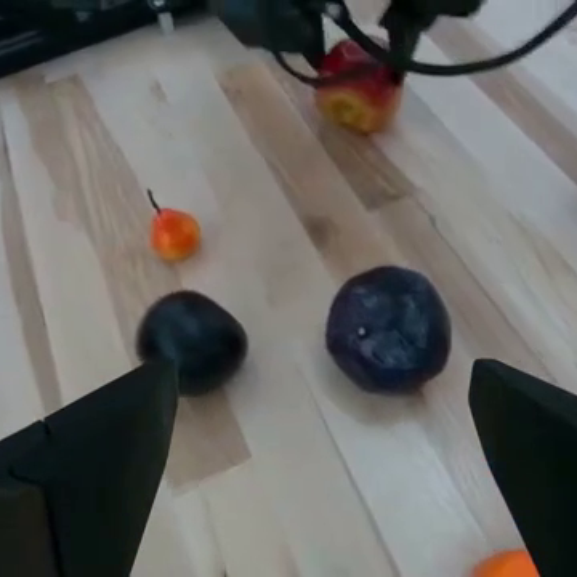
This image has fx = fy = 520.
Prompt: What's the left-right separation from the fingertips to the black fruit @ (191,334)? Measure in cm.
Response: Left 5.4 cm.

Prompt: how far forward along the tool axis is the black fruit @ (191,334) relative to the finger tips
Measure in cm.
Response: 14.0 cm.

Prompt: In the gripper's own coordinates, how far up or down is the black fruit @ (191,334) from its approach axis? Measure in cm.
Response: Down 5.5 cm.

